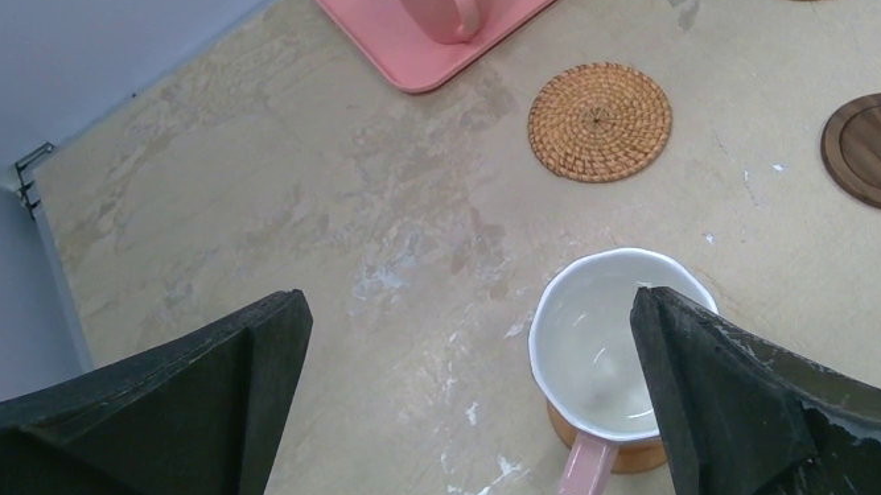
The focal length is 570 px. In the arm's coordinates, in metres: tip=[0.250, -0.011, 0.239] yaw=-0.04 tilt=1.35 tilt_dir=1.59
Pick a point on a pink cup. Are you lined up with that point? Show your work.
Pink cup: pixel (605, 345)
Where the gripper would land if it went straight down: (542, 388)
Error right in the image ≈ 0.026 m
Error up in the image ≈ 0.028 m
Image right, in the arm's axes = (cos(yaw), sin(yaw)) = (cos(-0.04), sin(-0.04)) = (0.999, -0.040)
Image up, in the arm's axes = (-sin(yaw), cos(yaw)) = (0.040, 0.999)
Move = error right × image right + error up × image up = 0.026 × (0.999, -0.040) + 0.028 × (0.040, 0.999) = (0.027, 0.027) m
Target = tip + move = (0.250, -0.011) + (0.027, 0.027) = (0.277, 0.016) m
Distance to move = √(0.027² + 0.027²) = 0.038 m
Lined up (within 0.02 m)? 0.038 ≥ 0.02, so no
